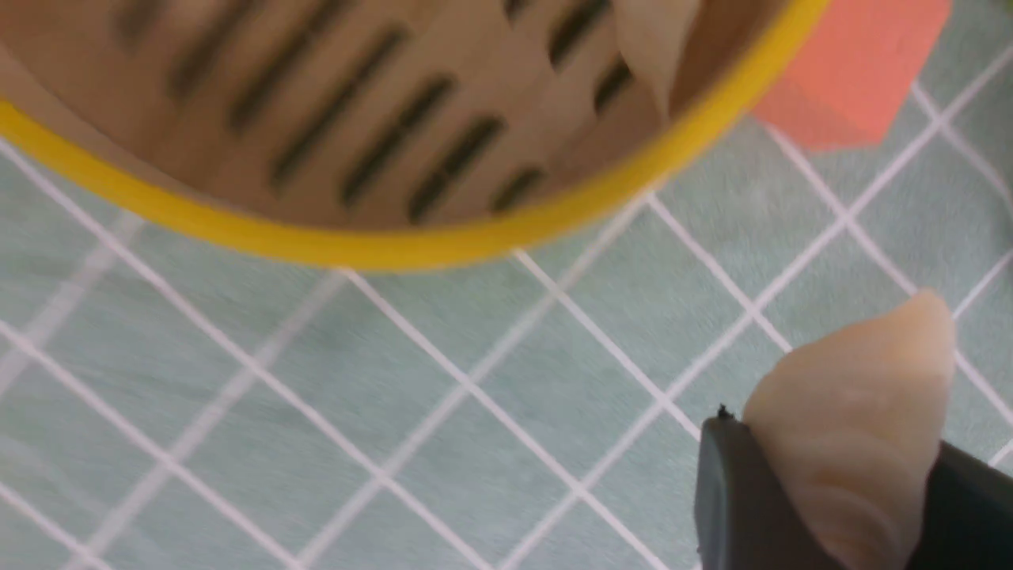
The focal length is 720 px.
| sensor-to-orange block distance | 175 mm |
